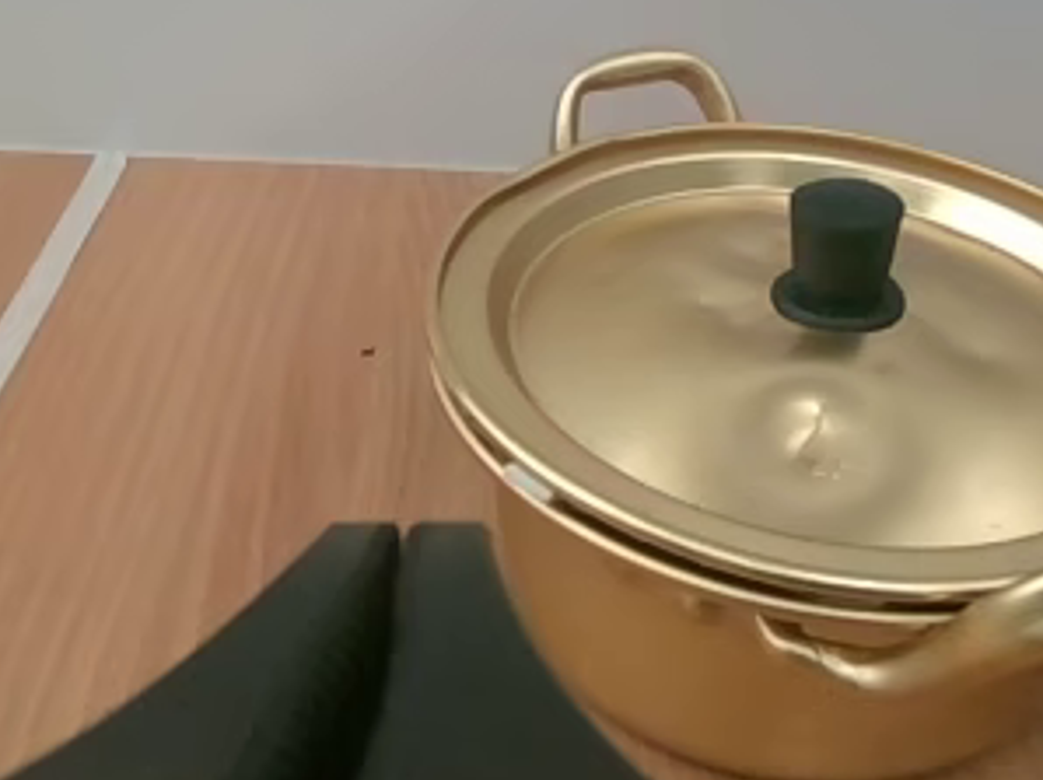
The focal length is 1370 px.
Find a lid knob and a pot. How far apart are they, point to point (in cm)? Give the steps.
Lid knob: pixel (848, 218), depth ≈ 27.2 cm
Pot: pixel (848, 428), depth ≈ 25.7 cm
Difference in the image plane ≈ 4.0 cm
Depth difference = 27.2 - 25.7 = 1.5 cm
Total distance = sqrt(difference in the image plane^2 + depth difference^2) = sqrt(4.0^2 + 1.5^2) = 4.3 cm
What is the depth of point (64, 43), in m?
0.476
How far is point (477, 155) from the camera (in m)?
0.499
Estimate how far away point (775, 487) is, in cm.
24.5
